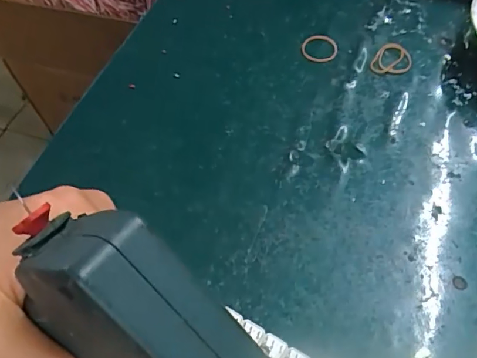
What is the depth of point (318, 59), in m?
0.376
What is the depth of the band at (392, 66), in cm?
37.0
